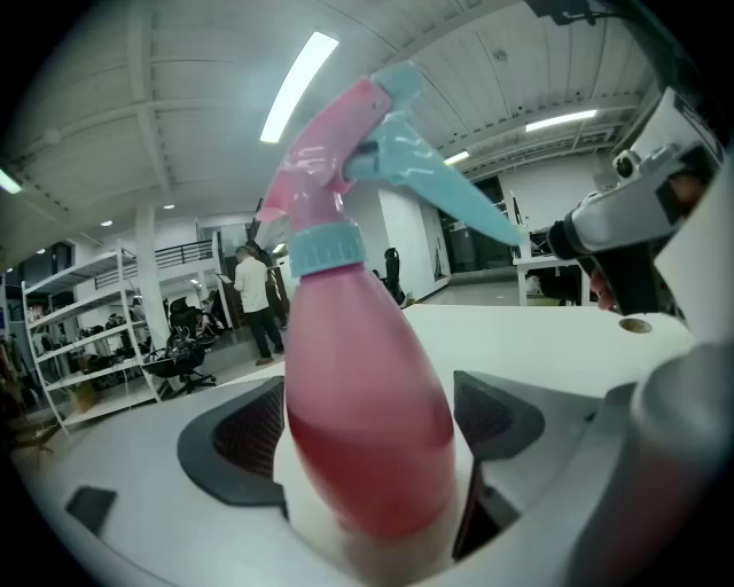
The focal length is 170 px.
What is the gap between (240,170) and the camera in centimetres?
200.2

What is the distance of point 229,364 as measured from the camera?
2.221 meters

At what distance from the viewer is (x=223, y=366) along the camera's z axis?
2144mm

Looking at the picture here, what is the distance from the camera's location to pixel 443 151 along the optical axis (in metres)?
2.622

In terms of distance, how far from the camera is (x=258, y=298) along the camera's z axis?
217.7 centimetres

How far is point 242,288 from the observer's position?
80.17 inches
